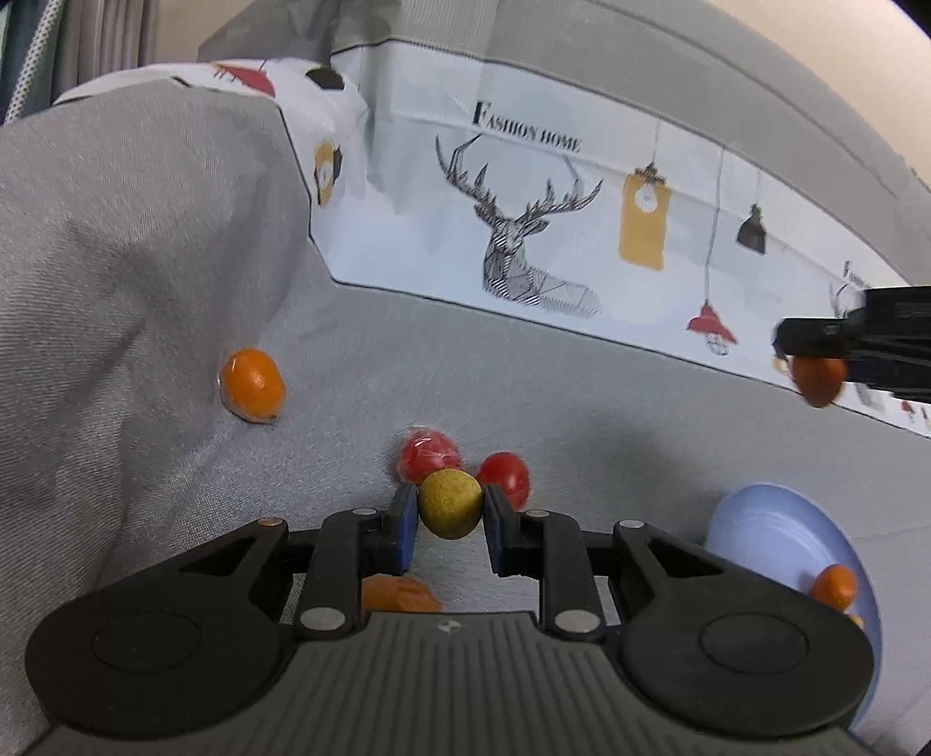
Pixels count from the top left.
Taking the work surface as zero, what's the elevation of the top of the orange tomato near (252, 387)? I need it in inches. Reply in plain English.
Its top is 1.3 in up.
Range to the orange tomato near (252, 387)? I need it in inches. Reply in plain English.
The depth is 8.7 in.
